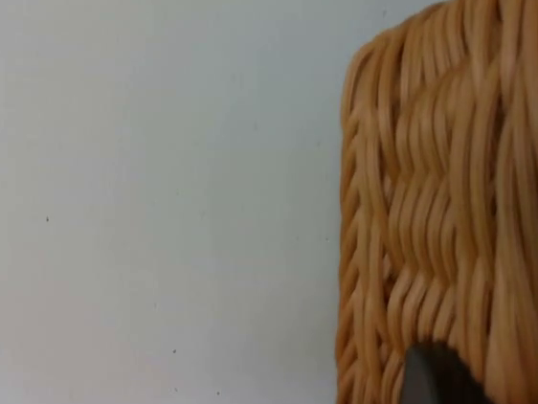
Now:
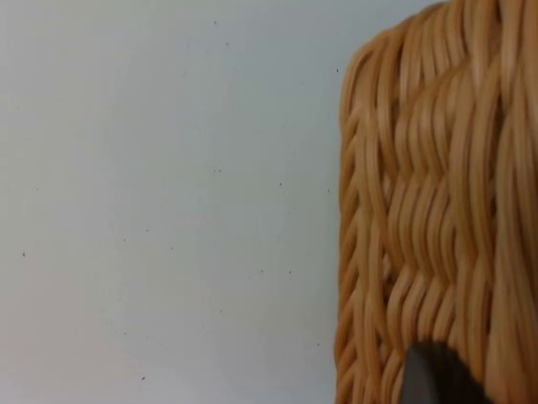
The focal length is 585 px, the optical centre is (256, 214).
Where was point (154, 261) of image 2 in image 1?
[190, 222]
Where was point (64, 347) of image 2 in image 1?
[96, 313]
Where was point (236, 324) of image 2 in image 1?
[276, 289]
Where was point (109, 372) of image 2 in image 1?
[143, 339]
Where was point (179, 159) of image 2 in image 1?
[216, 110]
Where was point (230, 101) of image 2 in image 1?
[271, 45]
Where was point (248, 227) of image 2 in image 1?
[289, 185]
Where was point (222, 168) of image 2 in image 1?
[262, 120]
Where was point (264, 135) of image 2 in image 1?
[308, 84]
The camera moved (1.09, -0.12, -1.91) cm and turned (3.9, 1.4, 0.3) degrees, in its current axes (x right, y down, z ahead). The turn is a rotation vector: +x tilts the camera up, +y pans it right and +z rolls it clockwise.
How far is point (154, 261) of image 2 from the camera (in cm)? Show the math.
Match in image 1: (190, 222)
Lens distortion: small
Without the rotation = (190, 222) rotated by (-3.9, -1.4, -0.3) degrees = (175, 262)
Parallax in x = 175 − 154 = 21 px
Pixels from centre = 175 − 256 = -81 px
Depth = (focal length × move right − pixels from centre × move ahead) / parallax = (585 × 1.09 − (-81) × (-1.91)) / 21 = (637.65 − 154.71) / 21 = 482.94 / 21 = 23.0 cm
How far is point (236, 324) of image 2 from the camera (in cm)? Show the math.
Match in image 1: (276, 289)
Lens distortion: small
Without the rotation = (276, 289) rotated by (-3.9, -1.4, -0.3) degrees = (262, 330)
Parallax in x = 262 − 236 = 26 px
Pixels from centre = 262 − 256 = 6 px
Depth = (focal length × move right − pixels from centre × move ahead) / parallax = (585 × 1.09 − 6 × (-1.91)) / 26 = (637.65 − (-11.46)) / 26 = 649.11 / 26 = 25.0 cm
